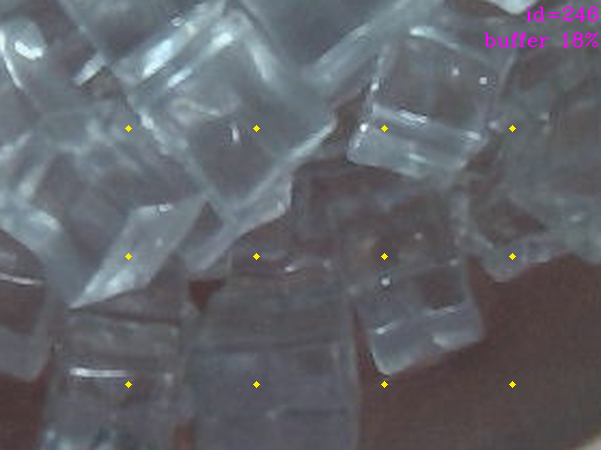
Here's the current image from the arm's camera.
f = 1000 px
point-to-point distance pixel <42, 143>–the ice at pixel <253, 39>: 0.037m
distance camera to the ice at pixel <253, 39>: 0.153m
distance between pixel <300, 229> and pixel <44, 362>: 0.049m
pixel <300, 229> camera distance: 0.173m
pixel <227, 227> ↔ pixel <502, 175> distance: 0.047m
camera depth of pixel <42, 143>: 0.157m
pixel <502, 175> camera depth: 0.166m
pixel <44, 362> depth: 0.153m
